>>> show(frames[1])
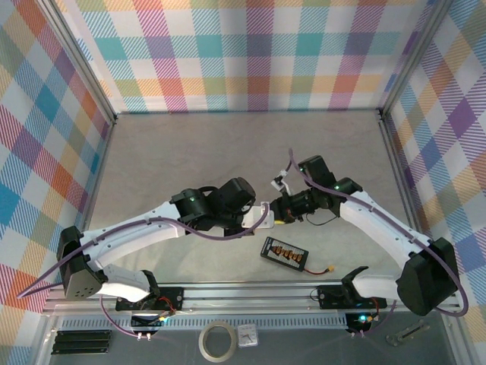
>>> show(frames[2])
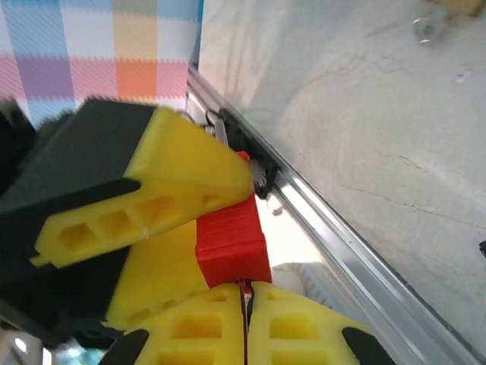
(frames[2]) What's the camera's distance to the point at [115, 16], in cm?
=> 58.0 cm
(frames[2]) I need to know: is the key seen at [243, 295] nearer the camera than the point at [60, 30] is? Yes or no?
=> yes
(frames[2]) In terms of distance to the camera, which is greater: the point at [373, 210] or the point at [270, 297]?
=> the point at [373, 210]
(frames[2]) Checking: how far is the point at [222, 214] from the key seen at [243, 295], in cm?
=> 2.4 cm
